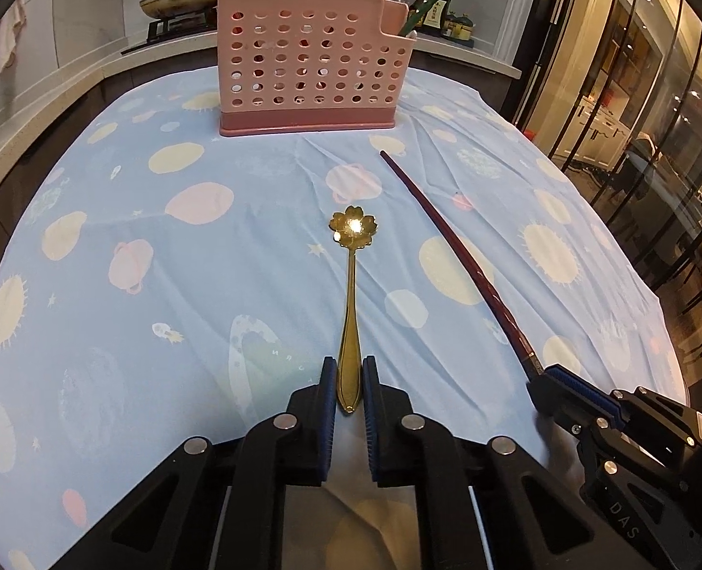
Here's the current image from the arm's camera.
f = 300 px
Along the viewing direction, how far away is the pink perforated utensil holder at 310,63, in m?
0.202 m
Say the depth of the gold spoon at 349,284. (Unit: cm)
15.8 cm
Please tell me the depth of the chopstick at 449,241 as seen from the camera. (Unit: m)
0.190 m
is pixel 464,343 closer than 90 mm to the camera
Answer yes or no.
no
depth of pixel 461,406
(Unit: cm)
12.6 cm
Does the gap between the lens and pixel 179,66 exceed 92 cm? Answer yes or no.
no
